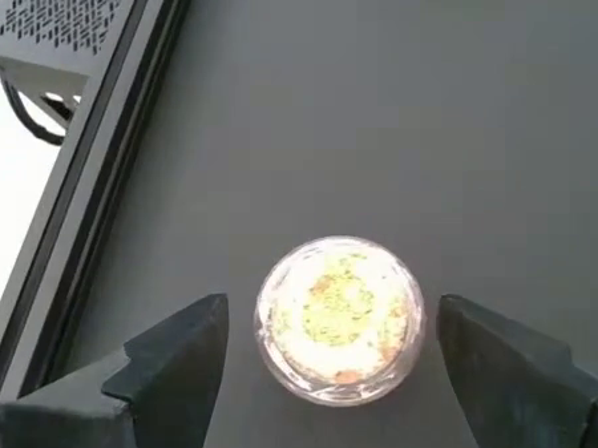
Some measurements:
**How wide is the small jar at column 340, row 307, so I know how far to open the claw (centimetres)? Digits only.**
3.9

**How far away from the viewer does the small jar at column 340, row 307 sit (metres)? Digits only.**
0.096

